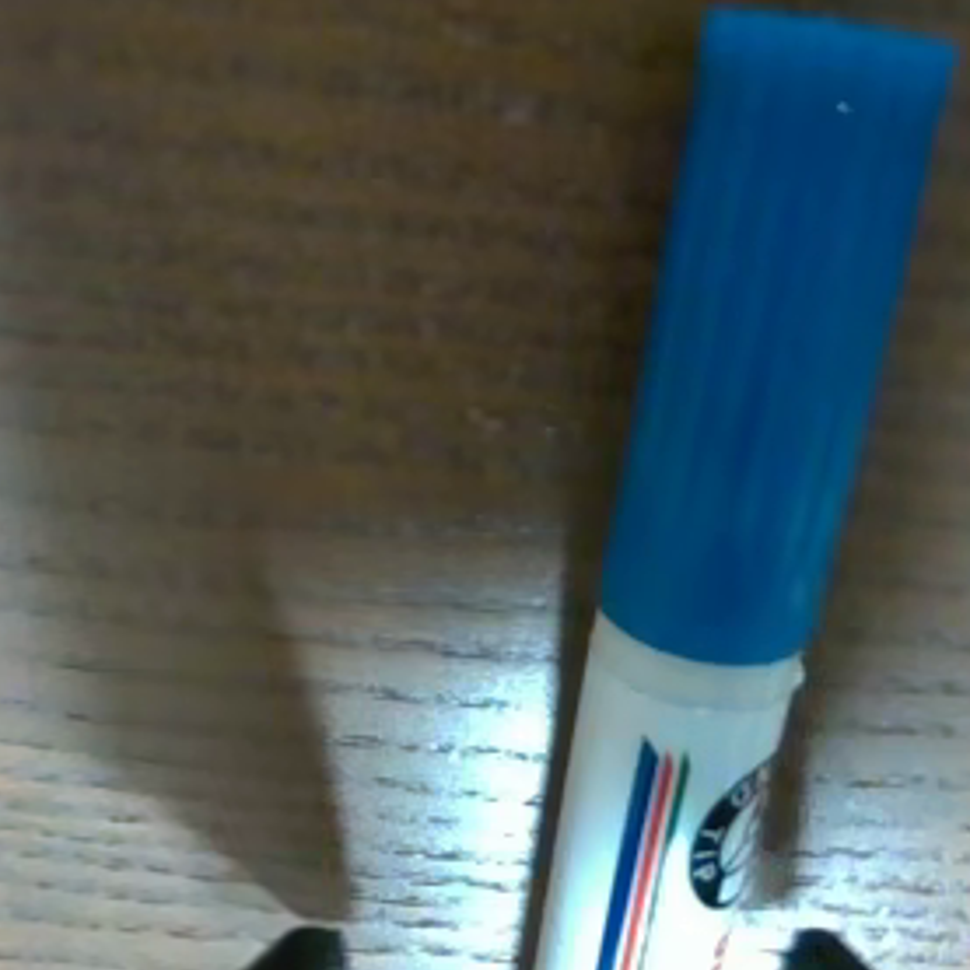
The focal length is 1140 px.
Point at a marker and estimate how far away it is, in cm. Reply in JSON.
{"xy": [821, 92], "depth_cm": 6.4}
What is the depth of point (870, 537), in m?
0.087
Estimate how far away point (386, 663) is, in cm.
9.1
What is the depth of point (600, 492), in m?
0.085
